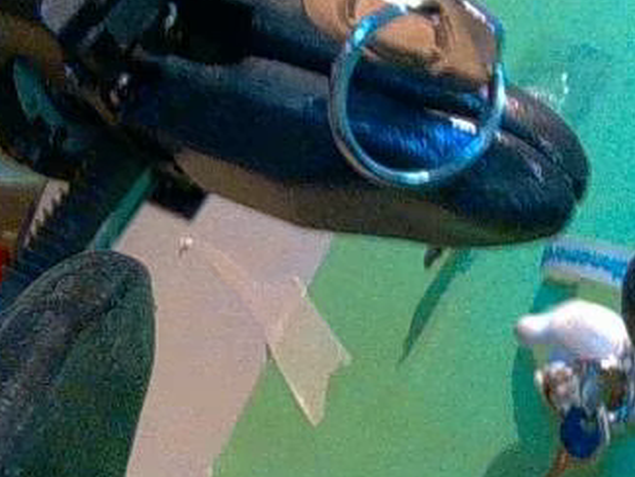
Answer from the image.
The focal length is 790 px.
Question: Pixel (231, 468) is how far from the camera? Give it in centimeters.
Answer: I'd estimate 47.2 centimeters.

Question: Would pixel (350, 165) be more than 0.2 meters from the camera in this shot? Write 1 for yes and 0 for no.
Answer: 0

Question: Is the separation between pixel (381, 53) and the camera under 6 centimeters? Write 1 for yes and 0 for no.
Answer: 0

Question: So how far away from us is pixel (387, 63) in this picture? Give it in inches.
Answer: Maybe 4.5 inches.

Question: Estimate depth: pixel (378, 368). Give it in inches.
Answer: Somewhere near 15.0 inches.

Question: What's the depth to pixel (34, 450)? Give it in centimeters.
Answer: It's about 6.7 centimeters away.

